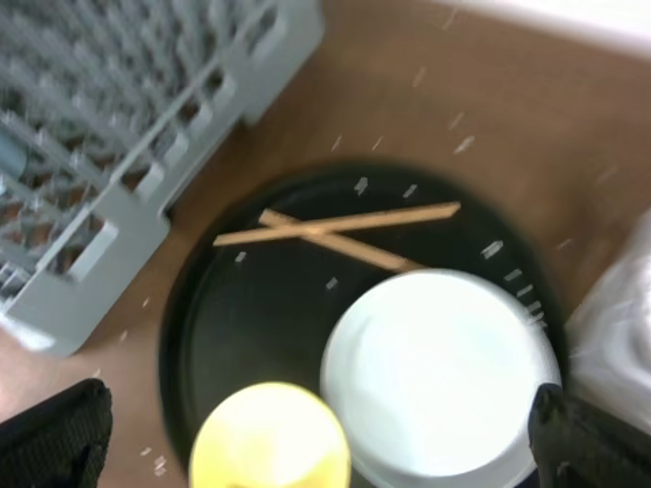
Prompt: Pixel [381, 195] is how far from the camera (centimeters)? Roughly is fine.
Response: 46 centimeters

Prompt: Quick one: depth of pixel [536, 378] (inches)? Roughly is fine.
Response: 14 inches

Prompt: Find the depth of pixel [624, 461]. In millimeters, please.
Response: 67 millimeters

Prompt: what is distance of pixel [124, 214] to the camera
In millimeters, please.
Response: 408 millimeters

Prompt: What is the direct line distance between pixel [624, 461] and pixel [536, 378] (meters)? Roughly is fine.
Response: 0.33 meters

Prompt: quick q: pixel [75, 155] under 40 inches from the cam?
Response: Yes

